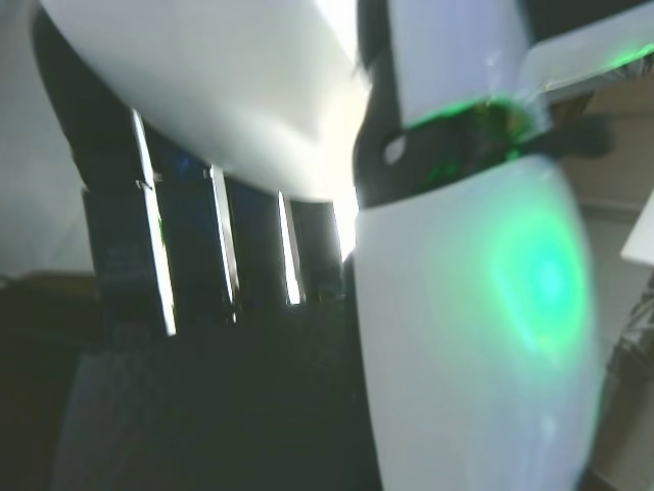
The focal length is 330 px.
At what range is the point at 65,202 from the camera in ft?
1.39

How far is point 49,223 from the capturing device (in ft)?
1.35
